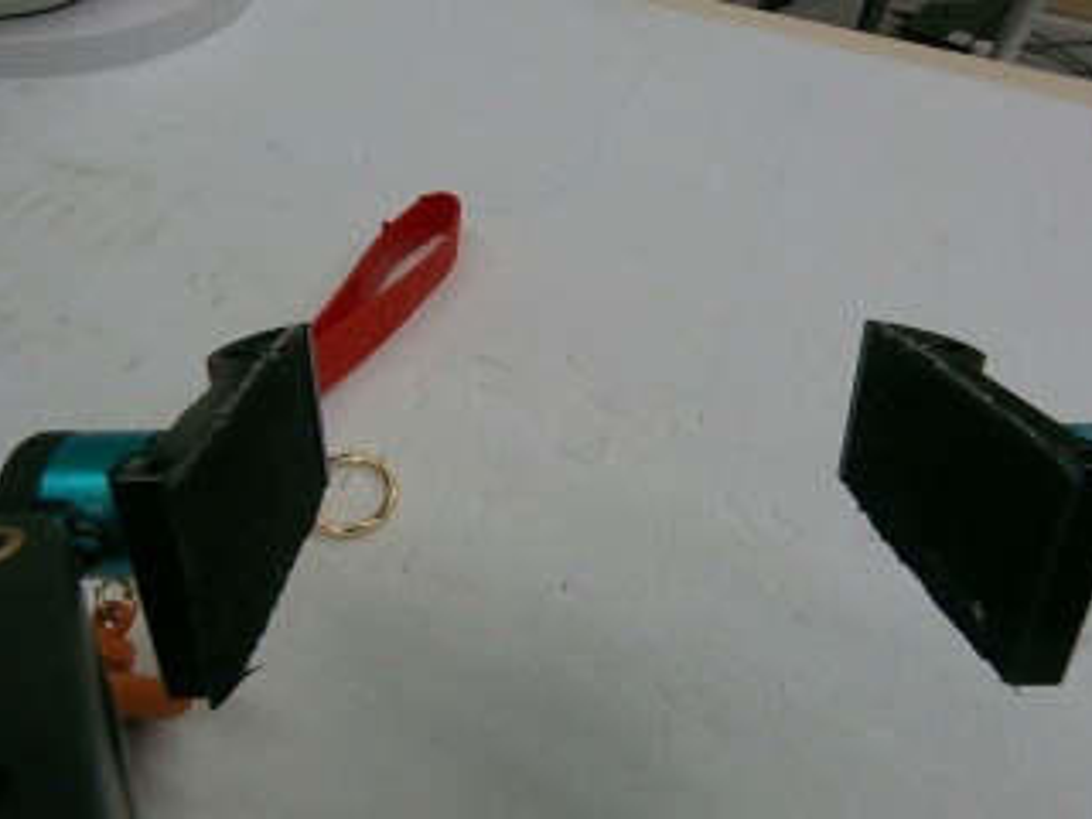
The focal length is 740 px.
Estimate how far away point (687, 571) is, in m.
0.17
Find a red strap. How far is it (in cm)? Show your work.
Position in the image: (366, 312)
Edges: (355, 266), (410, 312)
Apparent size = sqrt((410 - 355)^2 + (312 - 266)^2) = 72 px
Actual size: about 2.1 cm
Distance from the camera = focal length * actual size / apparent size = 740 * 2.1 / 72 = 21.6 cm
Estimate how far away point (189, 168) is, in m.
0.27
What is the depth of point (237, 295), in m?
0.23
